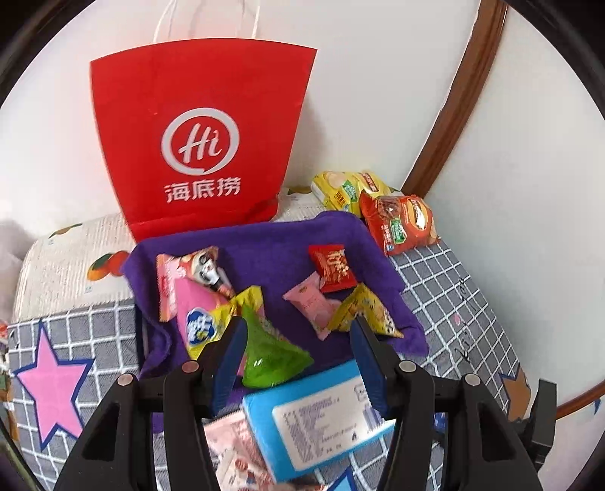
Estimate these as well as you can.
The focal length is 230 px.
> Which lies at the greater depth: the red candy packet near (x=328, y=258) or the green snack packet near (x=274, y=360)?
the red candy packet
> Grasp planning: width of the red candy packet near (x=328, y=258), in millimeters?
45 millimeters
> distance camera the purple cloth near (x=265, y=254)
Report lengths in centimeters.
32.1 centimeters
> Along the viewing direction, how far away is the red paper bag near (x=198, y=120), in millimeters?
185 millimeters
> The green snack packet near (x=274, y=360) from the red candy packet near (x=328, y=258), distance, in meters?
0.183 meters
